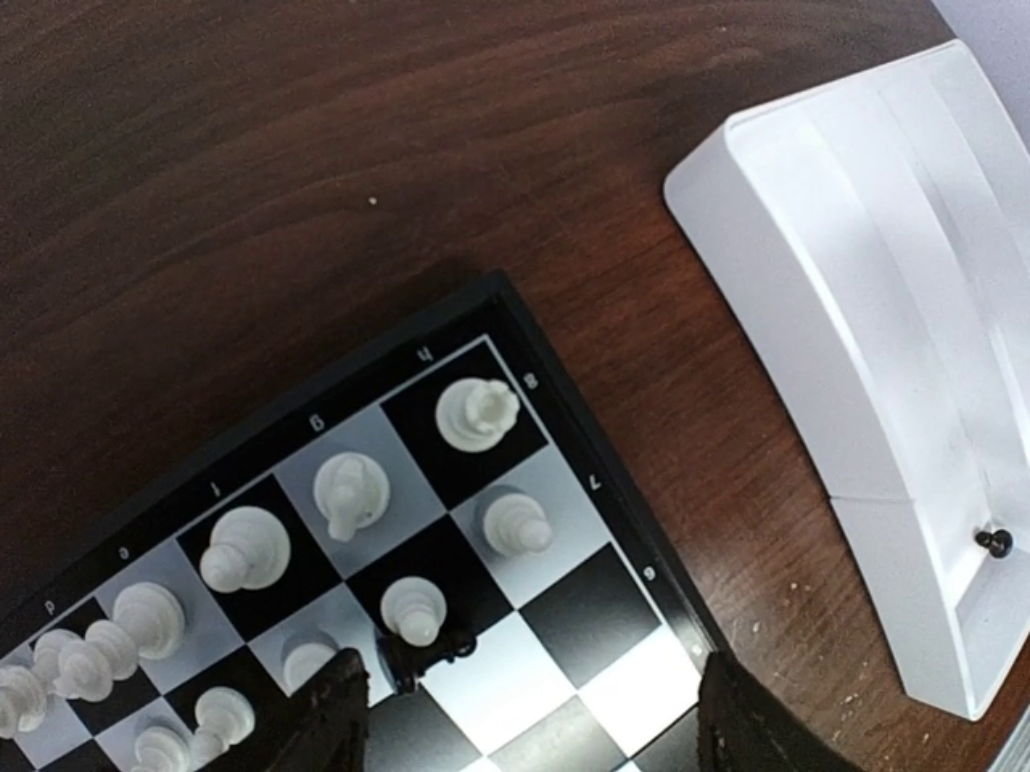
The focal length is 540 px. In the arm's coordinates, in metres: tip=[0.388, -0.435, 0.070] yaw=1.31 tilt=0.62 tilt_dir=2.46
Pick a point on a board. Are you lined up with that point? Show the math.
Board: at (596, 634)
Spot straight below the gripper: (491, 628)
Gap right in the picture: about 0.029 m
Gap up in the picture: about -0.004 m
Picture right, in the arm's axes = (cos(yaw), sin(yaw)) = (cos(1.31), sin(1.31)) = (0.258, 0.966)
Picture up, in the arm's axes = (-sin(yaw), cos(yaw)) = (-0.966, 0.258)
Move = gap right * picture right + gap up * picture up = 0.029 * (0.258, 0.966) + (-0.004) * (-0.966, 0.258) = (0.011, 0.027) m
New position = tip + move = (0.388, -0.435) + (0.011, 0.027) = (0.399, -0.408) m
Length of the move = sqrt(0.011^2 + 0.027^2) = 0.029 m
Lined up (within 0.02 m)? 0.029 >= 0.02, so no
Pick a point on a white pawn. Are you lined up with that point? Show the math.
White pawn: at (245, 562)
Spot straight below the gripper: (491, 628)
Gap right in the picture: about -0.055 m
Gap up in the picture: about 0.021 m
Picture right, in the arm's axes = (cos(yaw), sin(yaw)) = (cos(1.31), sin(1.31)) = (0.258, 0.966)
Picture up, in the arm's axes = (-sin(yaw), cos(yaw)) = (-0.966, 0.258)
Move = gap right * picture right + gap up * picture up = -0.055 * (0.258, 0.966) + 0.021 * (-0.966, 0.258) = (-0.034, -0.048) m
New position = tip + move = (0.388, -0.435) + (-0.034, -0.048) = (0.354, -0.483) m
Length of the move = sqrt((-0.034)^2 + (-0.048)^2) = 0.059 m
Lined up (within 0.02 m)? 0.059 >= 0.02, so no
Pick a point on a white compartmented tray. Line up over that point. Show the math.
White compartmented tray: at (853, 209)
Spot straight below the gripper: (491, 628)
Gap right in the picture: about 0.160 m
Gap up in the picture: about 0.152 m
Picture right, in the arm's axes = (cos(yaw), sin(yaw)) = (cos(1.31), sin(1.31)) = (0.258, 0.966)
Picture up, in the arm's axes = (-sin(yaw), cos(yaw)) = (-0.966, 0.258)
Move = gap right * picture right + gap up * picture up = 0.160 * (0.258, 0.966) + 0.152 * (-0.966, 0.258) = (-0.106, 0.194) m
New position = tip + move = (0.388, -0.435) + (-0.106, 0.194) = (0.282, -0.241) m
Length of the move = sqrt((-0.106)^2 + 0.194^2) = 0.221 m
Lined up already (within 0.02 m)? 0.221 >= 0.02, so no
